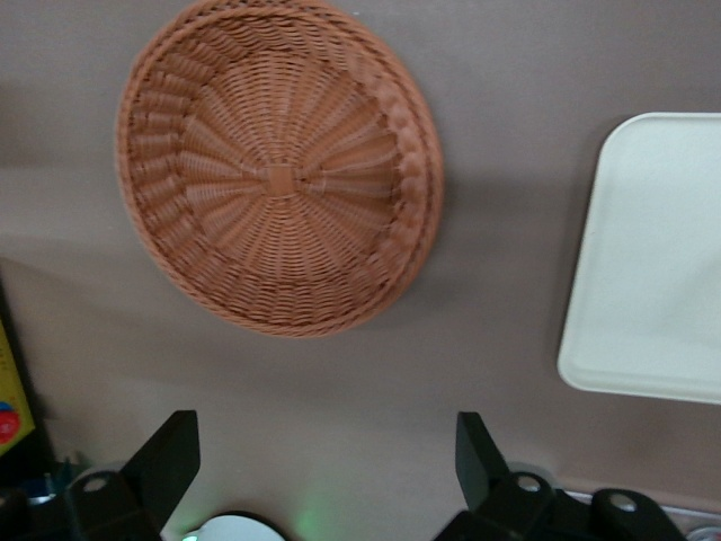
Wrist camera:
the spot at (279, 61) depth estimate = 37.4 cm
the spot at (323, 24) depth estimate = 31.6 cm
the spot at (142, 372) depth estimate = 55.9 cm
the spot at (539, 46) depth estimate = 34.7 cm
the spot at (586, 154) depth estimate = 37.1 cm
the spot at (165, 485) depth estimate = 12.2 cm
